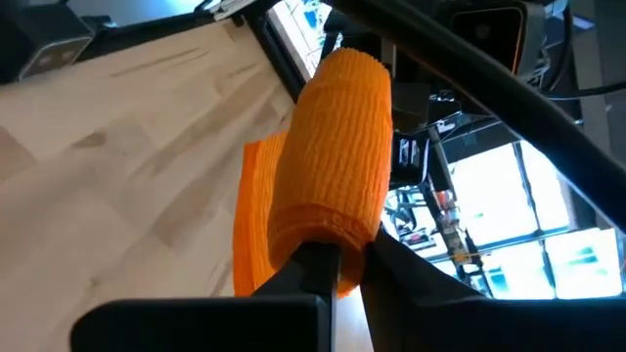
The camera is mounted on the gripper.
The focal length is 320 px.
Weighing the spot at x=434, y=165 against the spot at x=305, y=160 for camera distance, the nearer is the spot at x=305, y=160.
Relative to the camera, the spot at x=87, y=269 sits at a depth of 22 centimeters.
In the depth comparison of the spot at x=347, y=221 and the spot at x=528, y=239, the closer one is the spot at x=347, y=221.
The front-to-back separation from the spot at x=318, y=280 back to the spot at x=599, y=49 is 225 centimeters.
